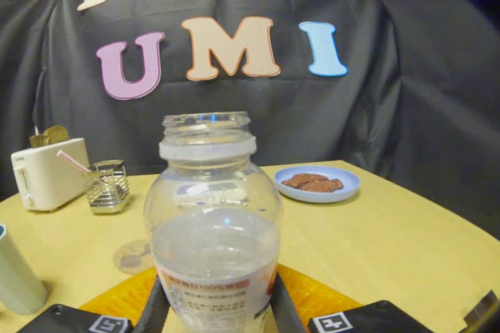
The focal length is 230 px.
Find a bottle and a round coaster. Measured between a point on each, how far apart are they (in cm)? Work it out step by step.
Bottle: pixel (213, 205), depth ≈ 8.7 cm
Round coaster: pixel (133, 258), depth ≈ 24.8 cm
Offset in the image plane ≈ 15.0 cm
Depth offset = 24.8 − 8.7 = 16.1 cm
Total distance = √(offset in the image plane² + depth offset²) = √(15.0² + 16.1²) = 22.0 cm
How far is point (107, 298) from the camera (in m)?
0.088
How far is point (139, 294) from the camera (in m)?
0.098
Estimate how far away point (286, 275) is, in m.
0.120
